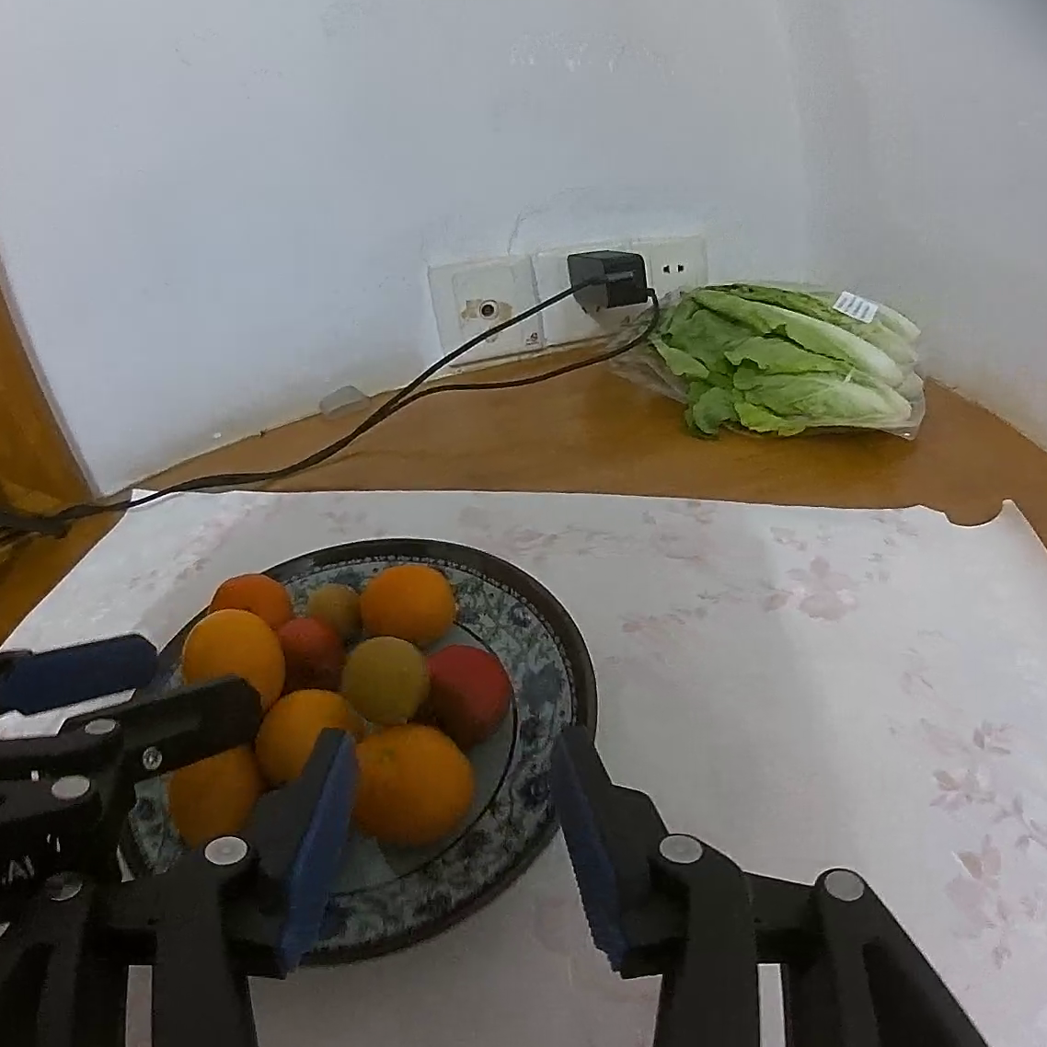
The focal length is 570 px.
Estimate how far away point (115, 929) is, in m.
0.060
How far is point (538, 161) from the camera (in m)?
0.364
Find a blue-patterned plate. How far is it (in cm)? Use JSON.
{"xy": [397, 898], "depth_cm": 13.9}
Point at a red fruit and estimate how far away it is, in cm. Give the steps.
Position in the image: (468, 699)
Edge pixels: (431, 656), (499, 724)
Size in the image = sqrt((499 - 431)**2 + (724 - 656)**2) = 96 px
Physical size ~ 2.9 cm
Depth = focal length * physical size / size in the image = 570 * 2.9 / 96 = 17.2 cm
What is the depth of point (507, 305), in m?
0.433
